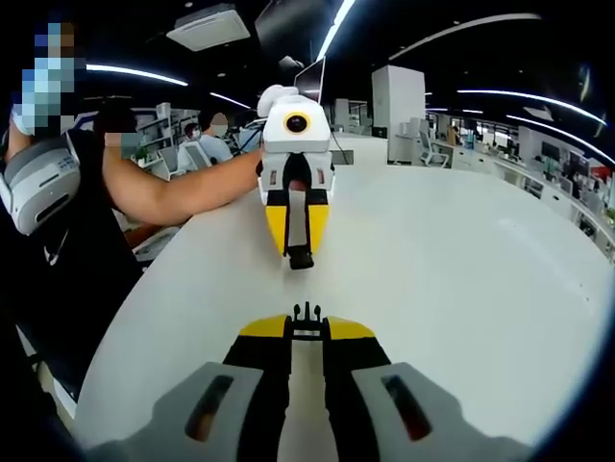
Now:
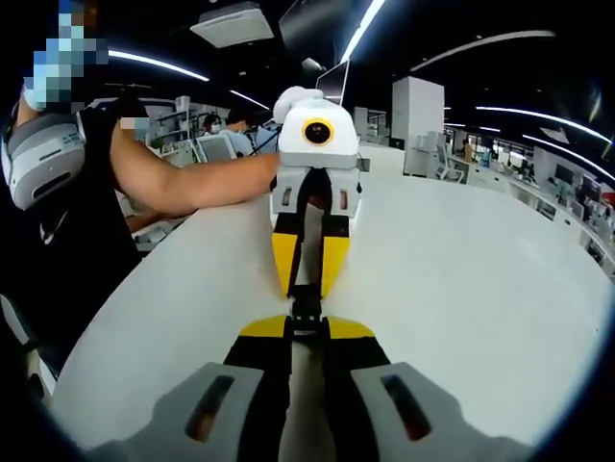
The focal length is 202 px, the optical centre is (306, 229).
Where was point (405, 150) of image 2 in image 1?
[388, 138]
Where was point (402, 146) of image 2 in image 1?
[384, 135]
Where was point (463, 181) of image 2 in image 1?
[448, 164]
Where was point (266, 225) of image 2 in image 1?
[257, 224]
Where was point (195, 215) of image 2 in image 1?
[190, 221]
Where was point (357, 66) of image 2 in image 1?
[334, 62]
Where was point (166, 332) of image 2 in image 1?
[177, 329]
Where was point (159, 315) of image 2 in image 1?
[168, 315]
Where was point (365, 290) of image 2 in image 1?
[352, 273]
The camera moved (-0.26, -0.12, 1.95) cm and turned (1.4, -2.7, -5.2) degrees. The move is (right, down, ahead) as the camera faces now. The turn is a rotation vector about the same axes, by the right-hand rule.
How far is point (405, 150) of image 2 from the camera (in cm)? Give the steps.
In image 1: (388, 138)
Lens distortion: too large to triangulate
Depth ≈ 410.9 cm
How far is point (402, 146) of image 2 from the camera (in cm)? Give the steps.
In image 1: (384, 135)
Lens distortion: too large to triangulate
Depth ≈ 418.9 cm
